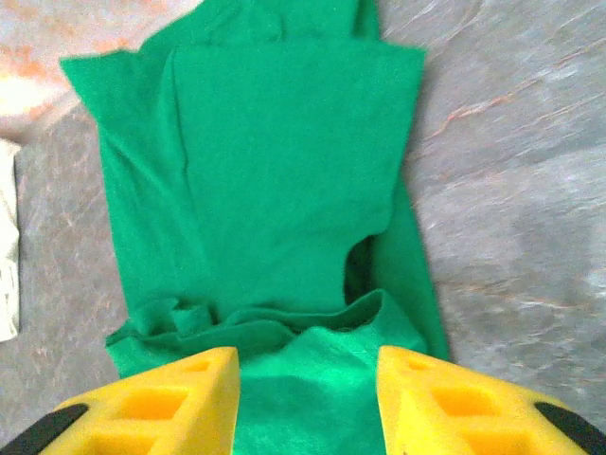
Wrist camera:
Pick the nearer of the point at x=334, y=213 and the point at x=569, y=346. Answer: point at x=569, y=346
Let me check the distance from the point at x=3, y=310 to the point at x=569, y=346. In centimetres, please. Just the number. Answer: 49.4
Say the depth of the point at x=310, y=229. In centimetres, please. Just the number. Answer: 20.1
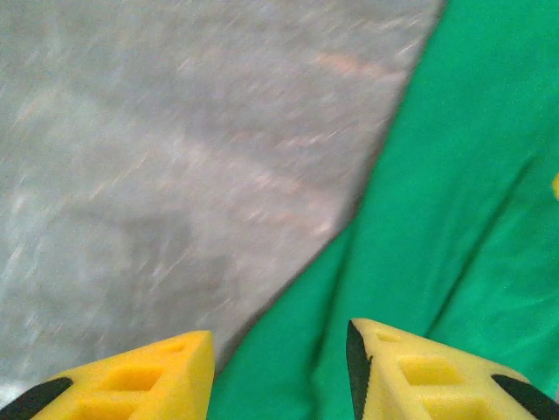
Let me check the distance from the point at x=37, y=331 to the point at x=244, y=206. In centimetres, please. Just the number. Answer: 11.2
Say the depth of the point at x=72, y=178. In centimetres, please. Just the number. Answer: 16.2
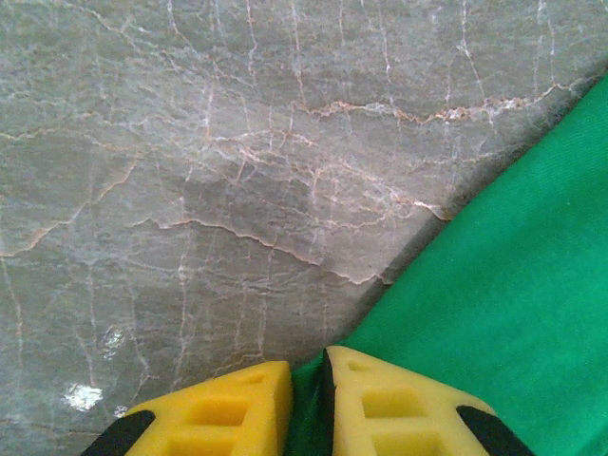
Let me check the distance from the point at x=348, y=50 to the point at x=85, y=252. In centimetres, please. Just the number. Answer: 7.9
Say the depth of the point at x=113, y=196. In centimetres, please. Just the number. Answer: 8.6
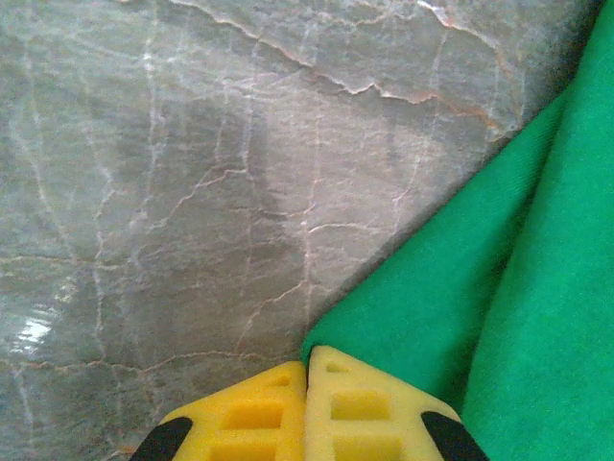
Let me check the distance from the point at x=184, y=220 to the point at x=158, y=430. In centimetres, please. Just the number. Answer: 4.0
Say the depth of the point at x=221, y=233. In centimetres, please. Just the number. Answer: 8.3
